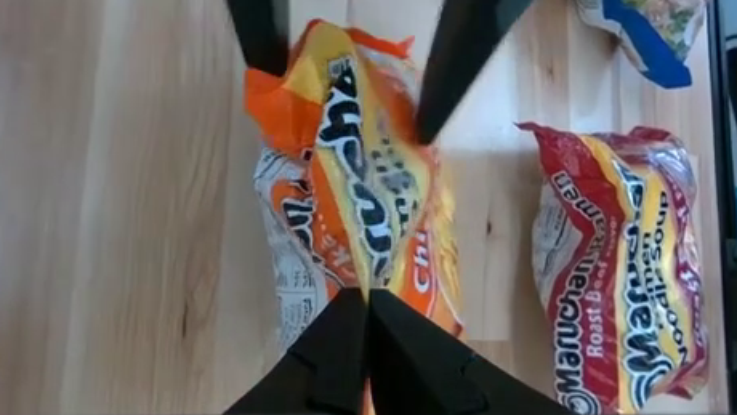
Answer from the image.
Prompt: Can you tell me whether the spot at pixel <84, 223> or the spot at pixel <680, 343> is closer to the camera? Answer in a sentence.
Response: Checking the spot at pixel <84, 223> against the spot at pixel <680, 343>, the one with less depth is the spot at pixel <84, 223>.

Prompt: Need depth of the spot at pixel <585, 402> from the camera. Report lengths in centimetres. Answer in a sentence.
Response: In this image, the depth of the spot at pixel <585, 402> is roughly 20 cm.

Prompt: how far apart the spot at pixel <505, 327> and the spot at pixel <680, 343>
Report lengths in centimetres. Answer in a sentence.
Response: In the real scene, the spot at pixel <505, 327> and the spot at pixel <680, 343> are separated by 6 cm, point to point.

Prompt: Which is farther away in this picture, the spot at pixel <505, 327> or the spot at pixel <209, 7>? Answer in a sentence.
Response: Between the spot at pixel <505, 327> and the spot at pixel <209, 7>, the object deeper in the scene is the spot at pixel <505, 327>.

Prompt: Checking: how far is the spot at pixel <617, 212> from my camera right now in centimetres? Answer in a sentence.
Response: Looking through the camera, the spot at pixel <617, 212> is about 20 cm away.

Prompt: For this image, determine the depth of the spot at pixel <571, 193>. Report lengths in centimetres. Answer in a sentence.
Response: The depth of the spot at pixel <571, 193> is 21 cm.

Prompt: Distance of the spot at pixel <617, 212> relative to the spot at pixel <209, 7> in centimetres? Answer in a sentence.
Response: Measured point to point, the spot at pixel <209, 7> and the spot at pixel <617, 212> are 16 cm apart.

